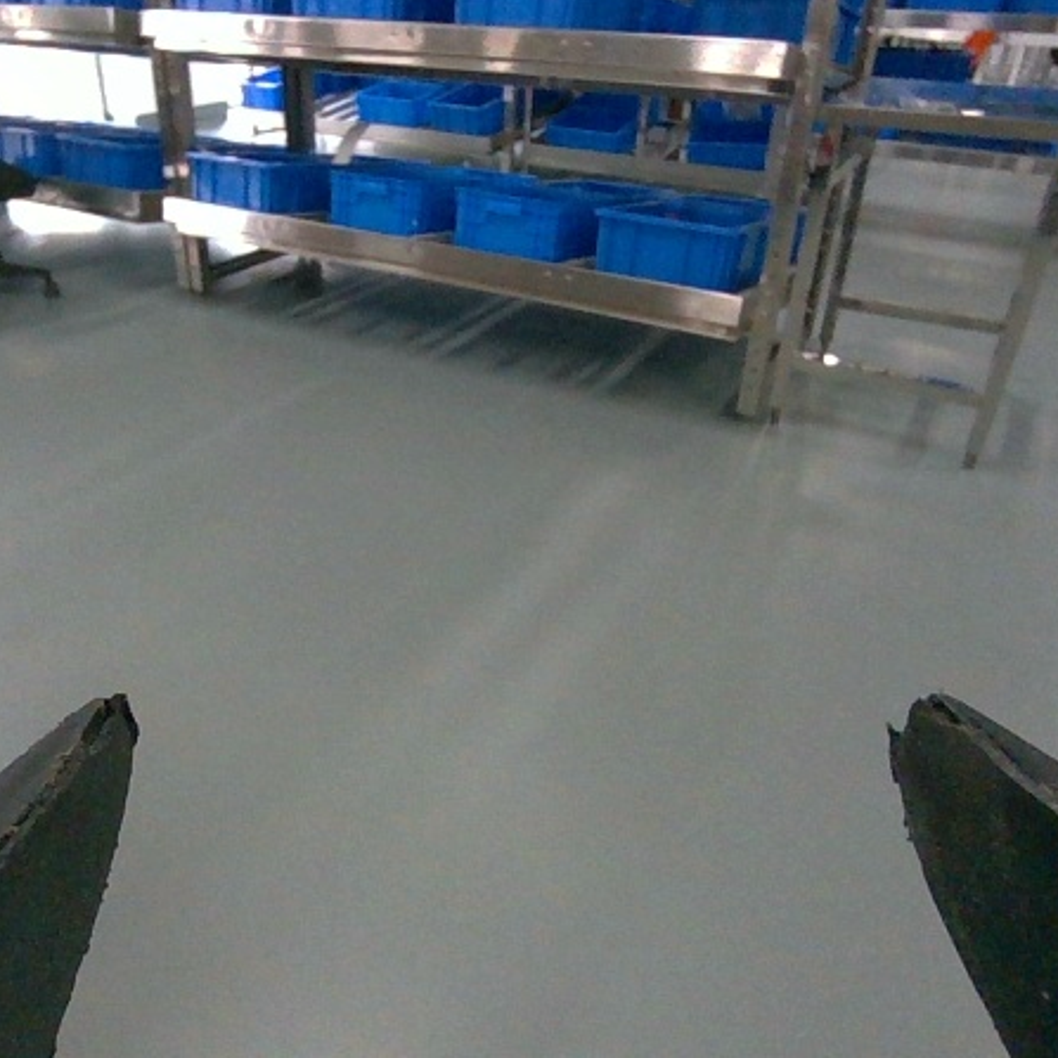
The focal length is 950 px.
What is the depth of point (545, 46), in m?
2.207
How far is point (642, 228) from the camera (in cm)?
231.7
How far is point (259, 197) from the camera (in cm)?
285.1
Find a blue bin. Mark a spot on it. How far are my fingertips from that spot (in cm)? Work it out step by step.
Where the fingertips would meet: pixel (506, 726), depth ~ 10.1 cm
Blue bin: pixel (682, 240), depth ~ 227.6 cm
Ahead = object depth - fingertip depth = 227.6 - 10.1 = 217.5 cm
Right of the fingertips ~ 61.8 cm
Down from the fingertips ~ -67.6 cm
Distance = sqrt(ahead**2 + right**2 + down**2) = sqrt(217.5**2 + 61.8**2 + (-67.6)**2) = 236.0 cm
